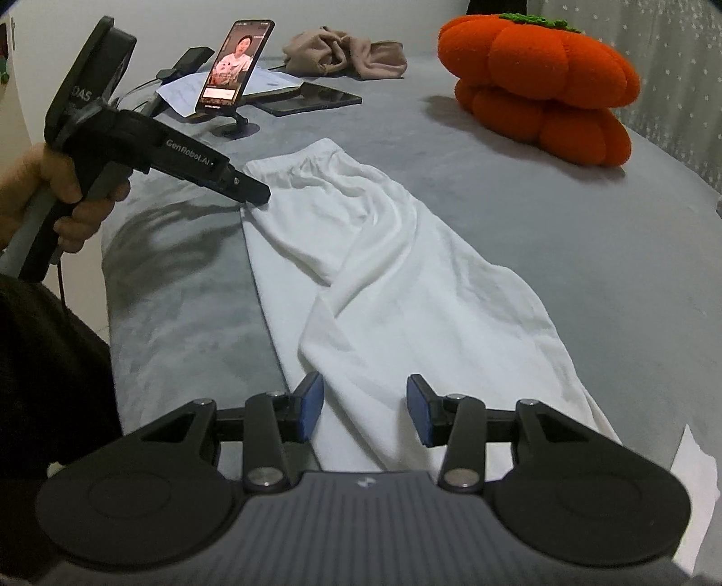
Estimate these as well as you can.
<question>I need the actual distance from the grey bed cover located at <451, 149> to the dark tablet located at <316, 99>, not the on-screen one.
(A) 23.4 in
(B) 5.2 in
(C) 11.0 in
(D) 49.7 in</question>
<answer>C</answer>
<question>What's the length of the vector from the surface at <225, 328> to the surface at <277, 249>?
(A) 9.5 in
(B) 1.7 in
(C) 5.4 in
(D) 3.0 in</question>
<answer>D</answer>
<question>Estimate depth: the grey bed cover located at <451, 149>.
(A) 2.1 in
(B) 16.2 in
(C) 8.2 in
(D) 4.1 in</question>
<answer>B</answer>
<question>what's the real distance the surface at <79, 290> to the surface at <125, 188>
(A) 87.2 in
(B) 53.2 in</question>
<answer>B</answer>
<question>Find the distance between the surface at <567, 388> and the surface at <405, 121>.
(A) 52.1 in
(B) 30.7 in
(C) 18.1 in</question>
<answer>C</answer>
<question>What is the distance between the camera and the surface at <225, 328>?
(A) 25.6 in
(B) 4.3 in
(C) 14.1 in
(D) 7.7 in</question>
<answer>D</answer>
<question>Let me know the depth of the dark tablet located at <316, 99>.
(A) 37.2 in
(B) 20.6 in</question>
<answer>B</answer>
